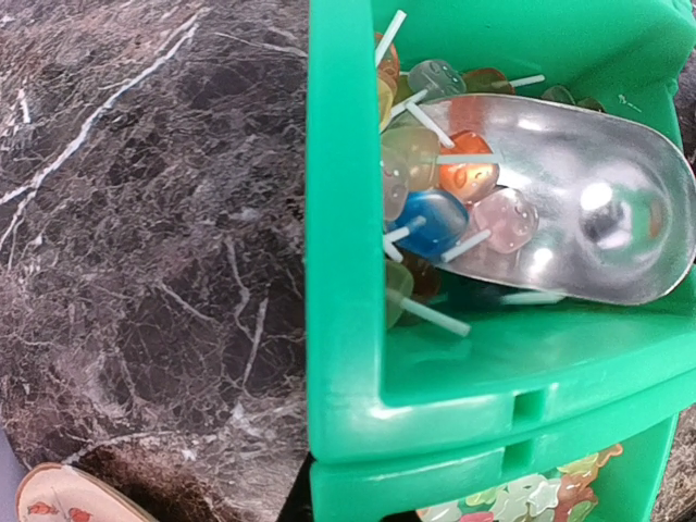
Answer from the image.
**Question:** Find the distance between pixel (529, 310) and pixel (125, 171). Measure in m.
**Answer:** 0.205 metres.

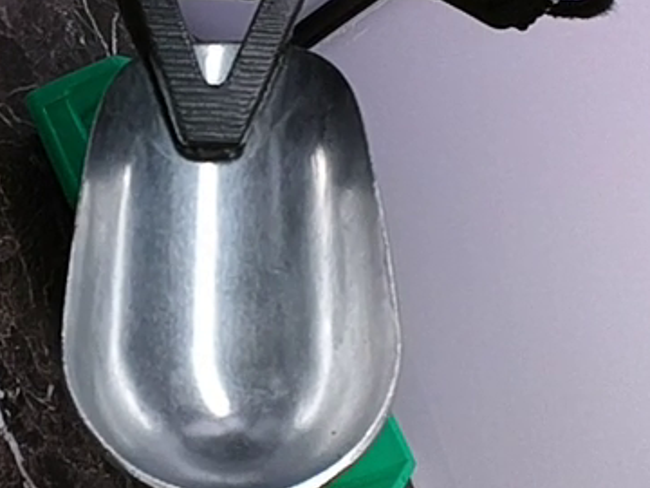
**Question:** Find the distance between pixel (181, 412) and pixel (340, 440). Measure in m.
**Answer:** 0.027 metres.

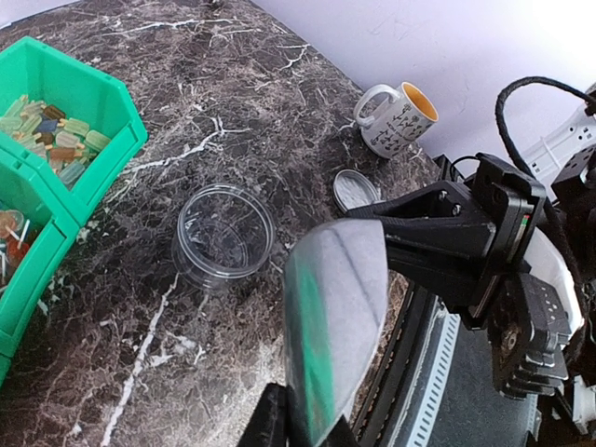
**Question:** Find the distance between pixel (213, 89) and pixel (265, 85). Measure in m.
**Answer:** 0.100 metres.

